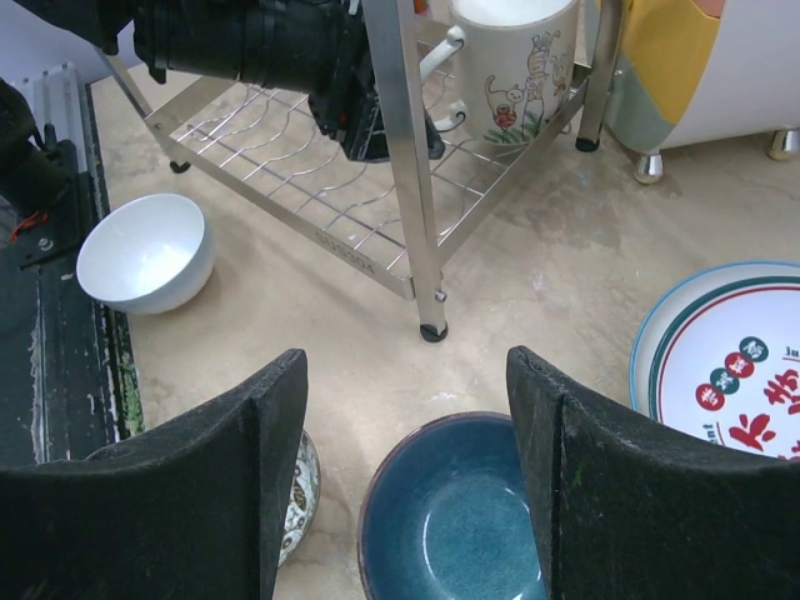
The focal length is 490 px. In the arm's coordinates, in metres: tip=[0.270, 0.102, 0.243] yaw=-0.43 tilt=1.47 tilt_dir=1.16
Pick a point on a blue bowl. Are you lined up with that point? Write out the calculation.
Blue bowl: at (445, 531)
Going straight down, the gripper lands at: (456, 504)
Error right in the image ≈ -0.009 m
Error up in the image ≈ -0.017 m
Image right, in the arm's axes = (cos(yaw), sin(yaw)) = (cos(-0.43), sin(-0.43)) = (0.909, -0.417)
Image up, in the arm's axes = (-sin(yaw), cos(yaw)) = (0.417, 0.909)
Move = error right * image right + error up * image up = -0.009 * (0.909, -0.417) + (-0.017) * (0.417, 0.909) = (-0.015, -0.012) m
New position = tip + move = (0.270, 0.102) + (-0.015, -0.012) = (0.255, 0.090) m
Distance to move = sqrt((-0.015)^2 + (-0.012)^2) = 0.019 m
Lined up (within 0.02 m)? 0.019 < 0.02, so yes
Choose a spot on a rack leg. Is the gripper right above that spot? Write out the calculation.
Rack leg: at (388, 49)
Going straight down, the gripper lands at: (456, 504)
Error right in the image ≈ -0.004 m
Error up in the image ≈ 0.130 m
Image right, in the arm's axes = (cos(yaw), sin(yaw)) = (cos(-0.43), sin(-0.43)) = (0.909, -0.417)
Image up, in the arm's axes = (-sin(yaw), cos(yaw)) = (0.417, 0.909)
Move = error right * image right + error up * image up = -0.004 * (0.909, -0.417) + 0.130 * (0.417, 0.909) = (0.051, 0.120) m
New position = tip + move = (0.270, 0.102) + (0.051, 0.120) = (0.321, 0.222) m
Distance to move = sqrt(0.051^2 + 0.120^2) = 0.130 m
Lined up (within 0.02 m)? 0.130 >= 0.02, so no
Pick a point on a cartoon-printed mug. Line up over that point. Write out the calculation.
Cartoon-printed mug: at (513, 46)
Going straight down, the gripper lands at: (456, 504)
Error right in the image ≈ 0.068 m
Error up in the image ≈ 0.292 m
Image right, in the arm's axes = (cos(yaw), sin(yaw)) = (cos(-0.43), sin(-0.43)) = (0.909, -0.417)
Image up, in the arm's axes = (-sin(yaw), cos(yaw)) = (0.417, 0.909)
Move = error right * image right + error up * image up = 0.068 * (0.909, -0.417) + 0.292 * (0.417, 0.909) = (0.184, 0.237) m
New position = tip + move = (0.270, 0.102) + (0.184, 0.237) = (0.454, 0.339) m
Distance to move = sqrt(0.184^2 + 0.237^2) = 0.300 m
Lined up before the move (within 0.02 m)? 0.300 >= 0.02, so no
